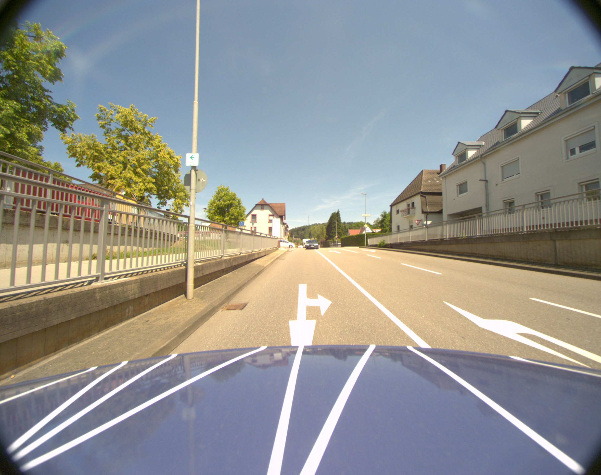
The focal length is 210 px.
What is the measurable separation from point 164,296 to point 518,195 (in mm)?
22314

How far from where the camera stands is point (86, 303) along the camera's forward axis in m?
2.83

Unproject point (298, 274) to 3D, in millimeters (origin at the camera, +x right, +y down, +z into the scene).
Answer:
(-124, 1552, 9332)

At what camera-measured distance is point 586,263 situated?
721 cm

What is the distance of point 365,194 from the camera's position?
107 feet

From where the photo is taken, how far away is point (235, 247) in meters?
9.54

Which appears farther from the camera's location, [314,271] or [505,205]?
[505,205]

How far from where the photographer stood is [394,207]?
3470cm

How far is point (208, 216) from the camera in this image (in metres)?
28.4

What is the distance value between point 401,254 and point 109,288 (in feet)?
59.0

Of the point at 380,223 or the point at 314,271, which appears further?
the point at 380,223

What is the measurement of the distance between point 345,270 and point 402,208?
1034 inches

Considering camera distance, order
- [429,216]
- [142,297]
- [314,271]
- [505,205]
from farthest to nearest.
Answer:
1. [429,216]
2. [505,205]
3. [314,271]
4. [142,297]

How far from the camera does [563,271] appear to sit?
308 inches

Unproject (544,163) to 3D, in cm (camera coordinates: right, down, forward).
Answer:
(1599, -506, 1392)

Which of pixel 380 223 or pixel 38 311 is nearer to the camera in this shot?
pixel 38 311

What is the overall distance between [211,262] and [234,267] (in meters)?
1.19

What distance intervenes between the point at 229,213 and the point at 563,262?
2901cm

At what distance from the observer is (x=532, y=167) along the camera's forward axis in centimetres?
1458

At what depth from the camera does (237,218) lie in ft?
93.2

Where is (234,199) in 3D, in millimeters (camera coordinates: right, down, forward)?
(-9274, -5574, 28925)

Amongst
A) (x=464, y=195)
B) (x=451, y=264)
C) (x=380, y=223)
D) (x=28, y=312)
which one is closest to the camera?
(x=28, y=312)

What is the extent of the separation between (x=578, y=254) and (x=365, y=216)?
25.2 m
